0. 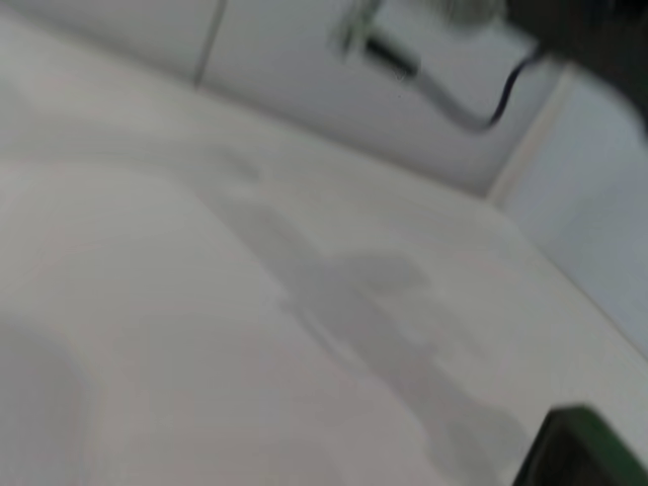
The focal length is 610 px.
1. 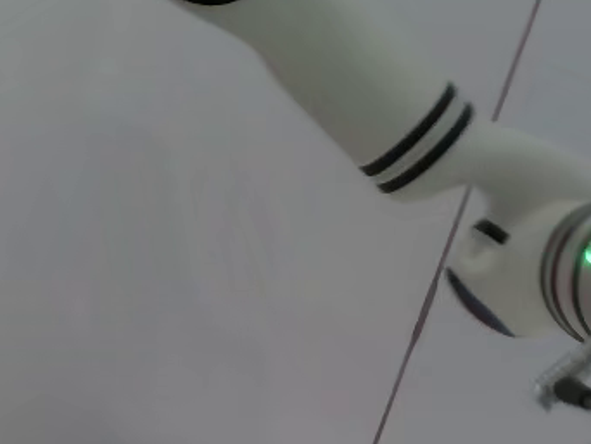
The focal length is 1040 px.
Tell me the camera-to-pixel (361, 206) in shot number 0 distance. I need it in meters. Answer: Estimated at 0.504 meters.
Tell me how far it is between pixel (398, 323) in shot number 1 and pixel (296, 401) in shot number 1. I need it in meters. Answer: It's about 0.087 meters.
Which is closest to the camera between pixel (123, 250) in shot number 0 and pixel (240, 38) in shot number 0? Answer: That's pixel (123, 250) in shot number 0.
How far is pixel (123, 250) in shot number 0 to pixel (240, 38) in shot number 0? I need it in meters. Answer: 0.300 meters
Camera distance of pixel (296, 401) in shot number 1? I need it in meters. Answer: That's 0.707 meters.
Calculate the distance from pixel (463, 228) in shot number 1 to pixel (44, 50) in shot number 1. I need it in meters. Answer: Just about 0.298 meters.
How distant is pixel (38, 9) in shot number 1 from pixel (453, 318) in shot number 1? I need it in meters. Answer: Best guess: 0.338 meters.
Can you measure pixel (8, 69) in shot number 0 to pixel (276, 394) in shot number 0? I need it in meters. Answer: approx 0.292 meters
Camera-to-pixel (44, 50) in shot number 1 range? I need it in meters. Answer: Its depth is about 0.685 meters.
